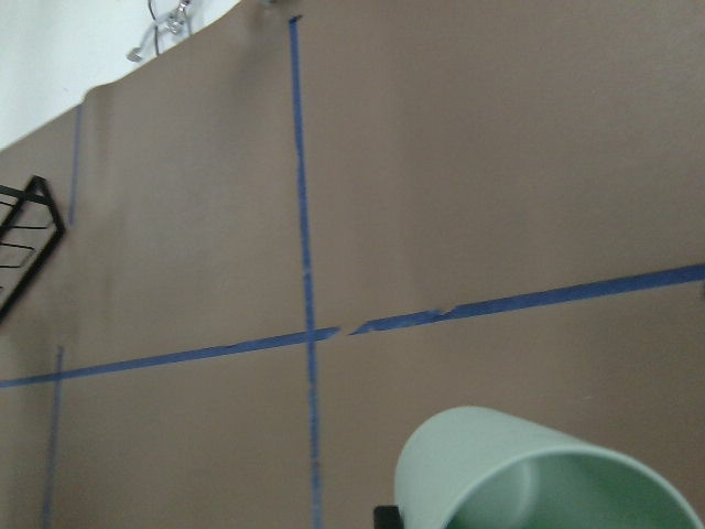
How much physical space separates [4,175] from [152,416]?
1.831 feet

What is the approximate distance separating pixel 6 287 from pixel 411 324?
66.4cm

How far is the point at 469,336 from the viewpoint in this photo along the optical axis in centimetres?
38.5

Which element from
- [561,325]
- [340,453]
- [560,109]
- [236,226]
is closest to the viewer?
[561,325]

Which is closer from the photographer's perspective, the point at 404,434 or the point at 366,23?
the point at 404,434

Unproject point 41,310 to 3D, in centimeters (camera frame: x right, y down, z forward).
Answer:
(-43.5, 6.6, 70.8)

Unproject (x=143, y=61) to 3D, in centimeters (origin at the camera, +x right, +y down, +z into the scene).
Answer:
(-36.3, -34.9, 88.0)

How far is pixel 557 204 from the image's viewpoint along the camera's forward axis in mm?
368

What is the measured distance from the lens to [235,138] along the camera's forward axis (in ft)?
1.840

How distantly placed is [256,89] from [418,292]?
30.2 centimetres

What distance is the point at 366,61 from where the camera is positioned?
48.4cm

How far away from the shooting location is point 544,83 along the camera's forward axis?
0.389m

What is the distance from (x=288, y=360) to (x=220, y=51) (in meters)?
0.378

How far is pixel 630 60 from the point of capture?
35.9cm

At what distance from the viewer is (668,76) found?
34.5 cm

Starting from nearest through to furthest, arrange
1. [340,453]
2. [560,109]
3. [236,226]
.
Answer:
[560,109]
[340,453]
[236,226]

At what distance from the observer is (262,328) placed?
0.493m

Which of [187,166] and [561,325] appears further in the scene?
[187,166]

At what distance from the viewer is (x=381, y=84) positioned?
1.541ft

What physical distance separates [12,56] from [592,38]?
50.91 inches

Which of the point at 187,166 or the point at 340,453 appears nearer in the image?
the point at 340,453

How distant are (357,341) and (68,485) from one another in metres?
0.434

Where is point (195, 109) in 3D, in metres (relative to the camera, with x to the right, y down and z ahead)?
(-0.189, -0.183, 0.607)
